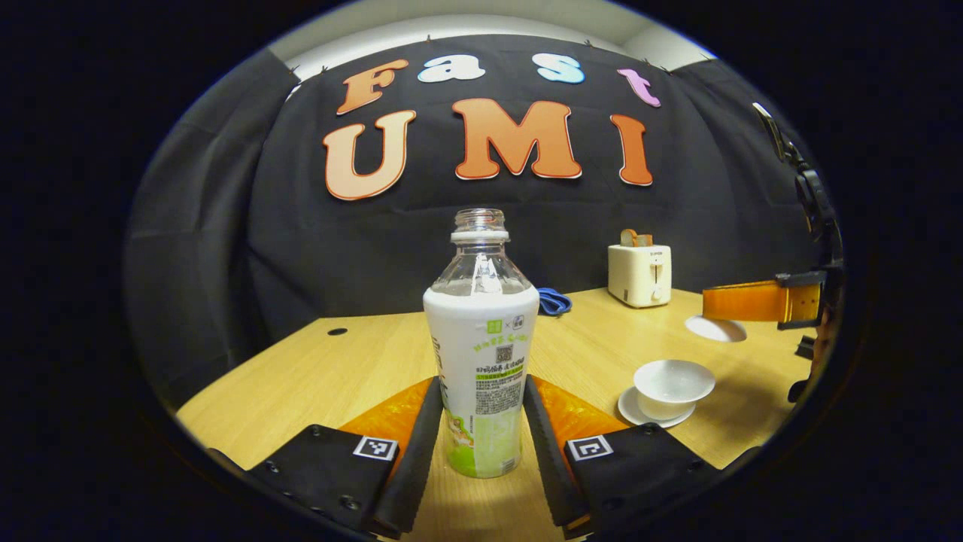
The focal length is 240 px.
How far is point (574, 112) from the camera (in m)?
0.536
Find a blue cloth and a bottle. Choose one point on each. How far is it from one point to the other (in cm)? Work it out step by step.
Blue cloth: pixel (557, 303), depth: about 51.2 cm
Bottle: pixel (479, 299), depth: about 9.5 cm
Offset in the image plane: about 17.7 cm
Depth offset = 51.2 - 9.5 = 41.7 cm
Straight-line distance = sqrt(offset in the image plane^2 + depth offset^2) = sqrt(17.7^2 + 41.7^2) = 45.3 cm
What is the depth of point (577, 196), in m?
0.616
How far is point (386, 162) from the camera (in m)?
0.533
